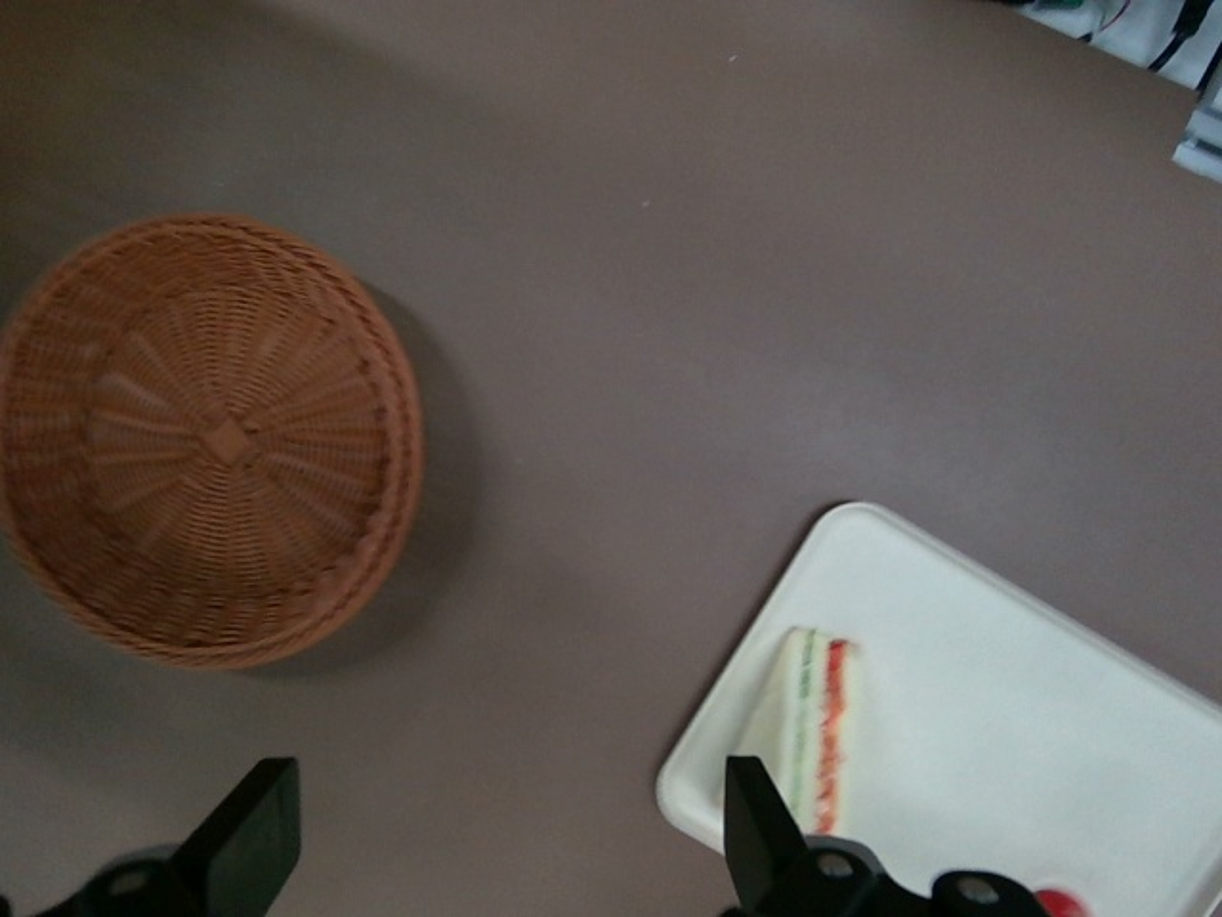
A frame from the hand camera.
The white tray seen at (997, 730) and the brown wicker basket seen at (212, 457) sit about 57.6 centimeters from each other.
